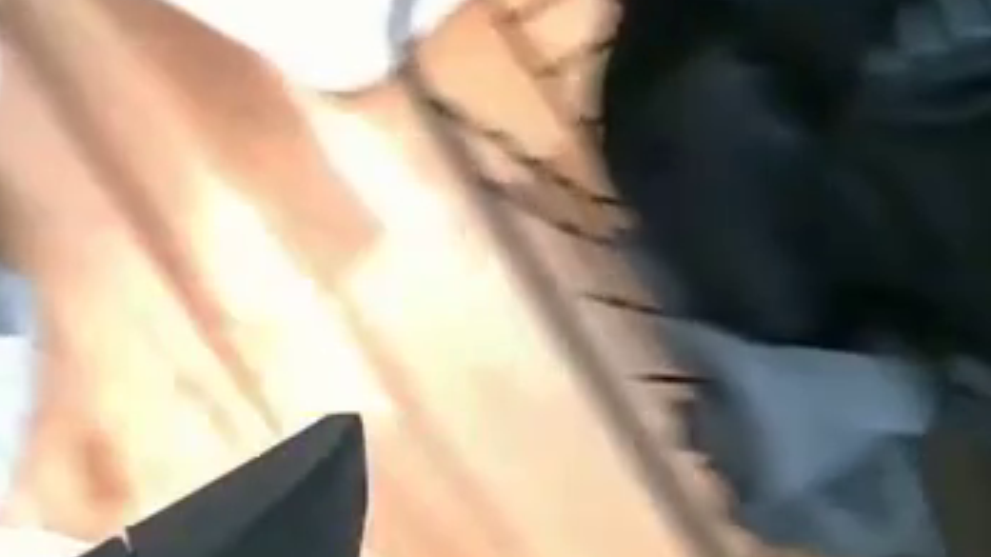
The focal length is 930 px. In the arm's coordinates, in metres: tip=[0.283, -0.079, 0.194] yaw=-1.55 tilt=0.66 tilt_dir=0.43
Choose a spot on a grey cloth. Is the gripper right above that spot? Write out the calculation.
Grey cloth: pixel (806, 415)
Spot straight below the gripper: (755, 477)
Error right in the image ≈ 0.012 m
Error up in the image ≈ 0.013 m
Image right, in the arm's axes = (cos(yaw), sin(yaw)) = (cos(-1.55), sin(-1.55)) = (0.021, -1.000)
Image up, in the arm's axes = (-sin(yaw), cos(yaw)) = (1.000, 0.021)
Move = error right × image right + error up × image up = 0.012 × (0.021, -1.000) + 0.013 × (1.000, 0.021) = (0.013, -0.012) m
New position = tip + move = (0.283, -0.079) + (0.013, -0.012) = (0.296, -0.091) m
Distance to move = √(0.013² + (-0.012)²) = 0.018 m
Lined up (within 0.02 m)? 0.018 < 0.02, so yes
